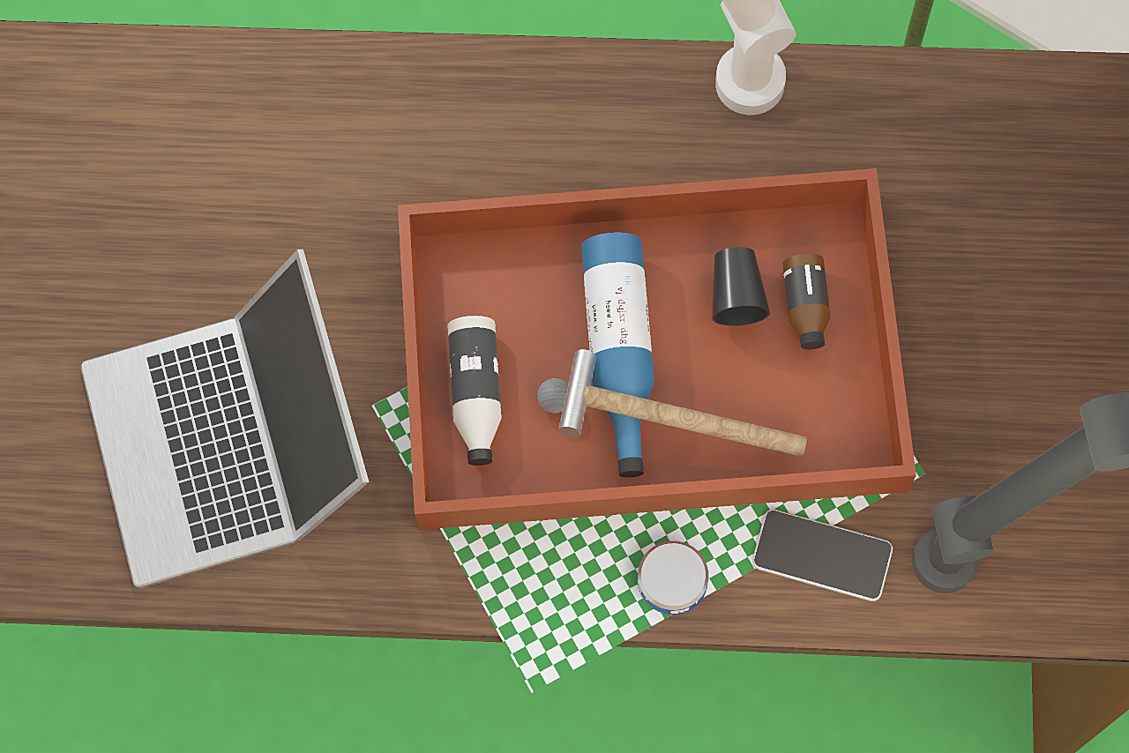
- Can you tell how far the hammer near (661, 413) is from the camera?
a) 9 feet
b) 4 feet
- a
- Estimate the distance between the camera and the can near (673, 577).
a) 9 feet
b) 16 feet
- a
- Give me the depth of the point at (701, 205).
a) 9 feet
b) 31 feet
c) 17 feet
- a
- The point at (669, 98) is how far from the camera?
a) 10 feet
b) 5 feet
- a
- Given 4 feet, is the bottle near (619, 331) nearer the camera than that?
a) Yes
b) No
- b
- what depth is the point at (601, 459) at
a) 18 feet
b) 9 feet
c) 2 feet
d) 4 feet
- b
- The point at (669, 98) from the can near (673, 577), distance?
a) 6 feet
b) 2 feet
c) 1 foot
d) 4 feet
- b
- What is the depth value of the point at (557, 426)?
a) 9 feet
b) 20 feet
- a
